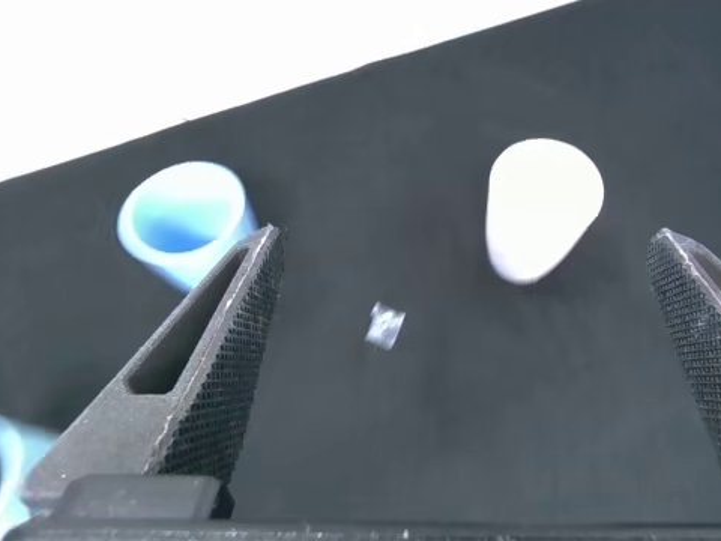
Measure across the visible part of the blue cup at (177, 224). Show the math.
True size: about 8.3 cm
Edge pixels: (140, 260), (233, 173)
Size in the image = sqrt((233 - 140)^2 + (260 - 173)^2) = 127 px
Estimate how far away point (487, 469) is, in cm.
33.7
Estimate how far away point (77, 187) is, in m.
0.456
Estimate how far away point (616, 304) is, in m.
0.395
